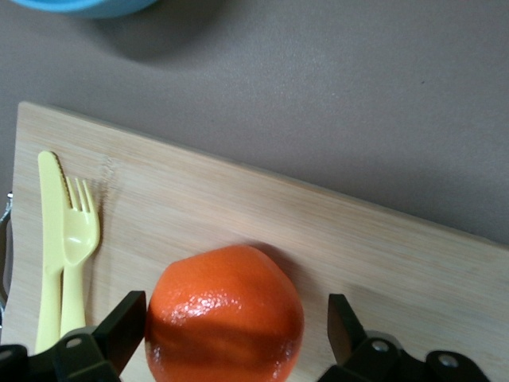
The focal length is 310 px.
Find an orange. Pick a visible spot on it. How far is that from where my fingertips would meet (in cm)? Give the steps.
Where the fingertips would meet: at (237, 311), depth ≈ 16.4 cm
Orange: at (225, 317), depth ≈ 12.8 cm
Ahead = object depth - fingertip depth = 12.8 - 16.4 = -3.6 cm
Right of the fingertips ≈ -0.3 cm
Down from the fingertips ≈ -1.1 cm
Straight-line distance = √(ahead² + right² + down²) = √((-3.6)² + (-0.3)² + (-1.1)²) = 3.8 cm
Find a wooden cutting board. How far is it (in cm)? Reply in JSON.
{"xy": [425, 282], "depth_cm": 16.0}
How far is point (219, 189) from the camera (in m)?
0.176
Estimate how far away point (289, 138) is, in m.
0.175
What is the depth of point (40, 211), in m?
0.204
